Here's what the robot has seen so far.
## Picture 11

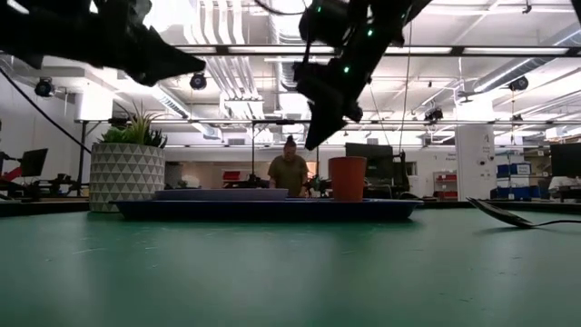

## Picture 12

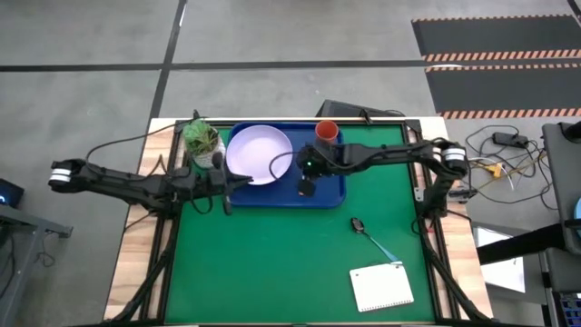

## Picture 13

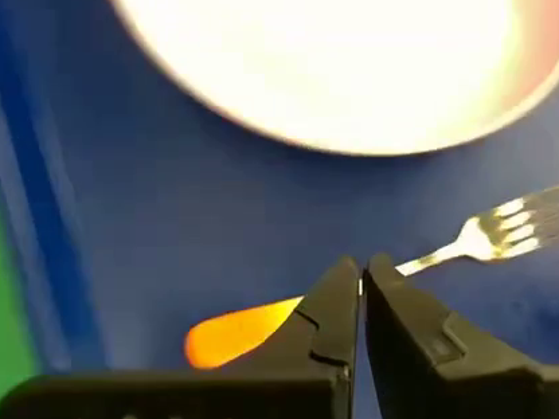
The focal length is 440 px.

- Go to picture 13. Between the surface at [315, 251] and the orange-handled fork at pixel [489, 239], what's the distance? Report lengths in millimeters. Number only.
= 87
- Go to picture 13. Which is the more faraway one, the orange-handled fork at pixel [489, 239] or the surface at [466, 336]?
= orange-handled fork at pixel [489, 239]
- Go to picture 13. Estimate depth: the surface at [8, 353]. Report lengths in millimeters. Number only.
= 192
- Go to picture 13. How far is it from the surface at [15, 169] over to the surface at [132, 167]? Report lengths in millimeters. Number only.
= 48
